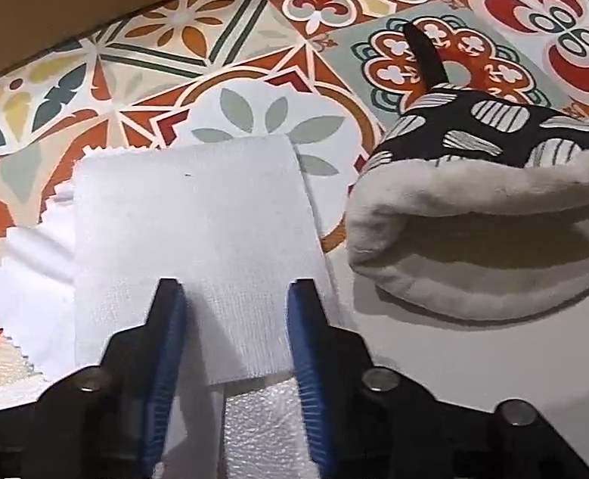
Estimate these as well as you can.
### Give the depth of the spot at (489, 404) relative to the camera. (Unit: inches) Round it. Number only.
5

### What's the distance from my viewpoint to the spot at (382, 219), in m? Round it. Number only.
0.11

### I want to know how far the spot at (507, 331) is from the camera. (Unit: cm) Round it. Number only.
13

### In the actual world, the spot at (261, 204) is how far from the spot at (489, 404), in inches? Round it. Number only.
4

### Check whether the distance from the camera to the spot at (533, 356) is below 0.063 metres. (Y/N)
N

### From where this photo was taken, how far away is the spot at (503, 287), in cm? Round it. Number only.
12

